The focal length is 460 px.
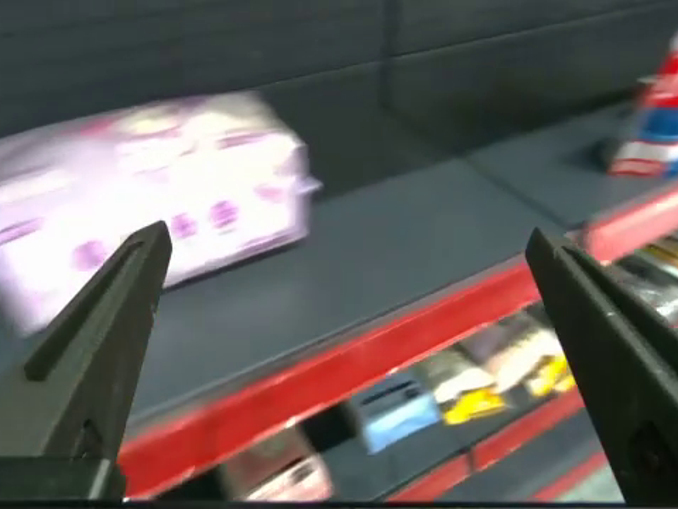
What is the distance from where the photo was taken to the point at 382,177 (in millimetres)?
481

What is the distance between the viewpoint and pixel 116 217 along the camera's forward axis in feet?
1.036

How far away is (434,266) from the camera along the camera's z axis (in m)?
0.379

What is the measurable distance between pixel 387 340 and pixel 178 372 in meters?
0.149

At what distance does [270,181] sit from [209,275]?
0.095 metres

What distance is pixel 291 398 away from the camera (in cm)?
31.5

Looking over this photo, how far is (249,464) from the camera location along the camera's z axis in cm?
64.3

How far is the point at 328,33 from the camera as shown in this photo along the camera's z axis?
21.62 inches

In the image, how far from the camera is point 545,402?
76.8 centimetres

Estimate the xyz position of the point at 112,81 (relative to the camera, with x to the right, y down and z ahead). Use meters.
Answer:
(-0.229, -0.175, 0.462)

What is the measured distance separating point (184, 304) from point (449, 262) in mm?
214

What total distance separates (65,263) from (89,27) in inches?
10.03

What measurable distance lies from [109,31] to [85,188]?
22.3 cm

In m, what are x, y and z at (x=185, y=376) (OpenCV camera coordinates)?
(-0.102, 0.082, 0.306)

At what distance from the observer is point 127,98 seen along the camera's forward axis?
0.477 m

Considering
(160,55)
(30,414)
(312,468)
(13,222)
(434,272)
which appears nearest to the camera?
(30,414)

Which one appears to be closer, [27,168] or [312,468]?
[27,168]

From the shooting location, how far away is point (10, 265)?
0.962 ft

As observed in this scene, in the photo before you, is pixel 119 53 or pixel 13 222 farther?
pixel 119 53

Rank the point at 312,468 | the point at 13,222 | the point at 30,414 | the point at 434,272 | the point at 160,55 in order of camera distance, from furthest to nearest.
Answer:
the point at 312,468 > the point at 160,55 > the point at 434,272 > the point at 13,222 > the point at 30,414

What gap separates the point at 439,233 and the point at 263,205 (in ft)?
0.510

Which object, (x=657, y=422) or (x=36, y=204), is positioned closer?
(x=657, y=422)

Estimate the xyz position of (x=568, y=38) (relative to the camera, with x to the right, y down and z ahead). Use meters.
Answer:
(0.361, -0.339, 0.753)
